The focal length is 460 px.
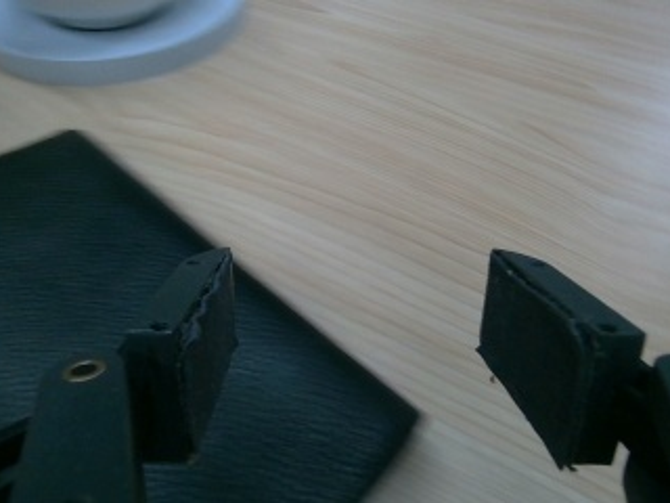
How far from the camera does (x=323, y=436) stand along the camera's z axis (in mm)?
137

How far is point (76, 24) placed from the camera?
0.25 meters

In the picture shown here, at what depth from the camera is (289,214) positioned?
196mm

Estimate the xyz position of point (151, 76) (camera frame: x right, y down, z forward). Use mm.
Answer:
(-104, -99, 254)

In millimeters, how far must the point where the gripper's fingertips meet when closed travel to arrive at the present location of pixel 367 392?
51

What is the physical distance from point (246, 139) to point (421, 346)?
13.2cm

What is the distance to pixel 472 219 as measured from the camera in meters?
0.20

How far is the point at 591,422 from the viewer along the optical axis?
7.1 centimetres

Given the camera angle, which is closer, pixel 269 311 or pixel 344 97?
pixel 269 311

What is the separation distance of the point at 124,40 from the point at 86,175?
0.10 meters

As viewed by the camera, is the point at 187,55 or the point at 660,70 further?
the point at 660,70

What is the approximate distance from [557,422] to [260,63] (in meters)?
0.25

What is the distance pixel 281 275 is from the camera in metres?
0.18

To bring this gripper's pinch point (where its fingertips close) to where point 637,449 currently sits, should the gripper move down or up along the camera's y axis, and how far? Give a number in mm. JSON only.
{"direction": "down", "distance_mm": 22}

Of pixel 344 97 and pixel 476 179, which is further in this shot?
pixel 344 97

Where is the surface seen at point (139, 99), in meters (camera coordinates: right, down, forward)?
(-0.105, -0.082, 0.241)

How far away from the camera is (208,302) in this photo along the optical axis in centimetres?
8.0

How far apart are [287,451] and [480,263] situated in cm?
10.5

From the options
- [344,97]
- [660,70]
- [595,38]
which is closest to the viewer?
[344,97]

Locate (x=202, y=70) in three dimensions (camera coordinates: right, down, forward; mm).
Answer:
(-77, -105, 260)

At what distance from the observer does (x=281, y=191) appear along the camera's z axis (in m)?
0.20

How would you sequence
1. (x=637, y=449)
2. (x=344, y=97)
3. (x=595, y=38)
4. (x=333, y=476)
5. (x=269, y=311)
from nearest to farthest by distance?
1. (x=637, y=449)
2. (x=333, y=476)
3. (x=269, y=311)
4. (x=344, y=97)
5. (x=595, y=38)

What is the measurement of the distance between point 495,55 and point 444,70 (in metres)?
0.04

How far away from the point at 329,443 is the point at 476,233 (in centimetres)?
10.8

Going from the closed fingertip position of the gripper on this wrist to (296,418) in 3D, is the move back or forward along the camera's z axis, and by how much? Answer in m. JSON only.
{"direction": "forward", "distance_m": 0.027}

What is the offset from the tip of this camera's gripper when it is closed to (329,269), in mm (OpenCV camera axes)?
(-7, 1, 67)

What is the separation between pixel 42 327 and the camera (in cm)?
15.0
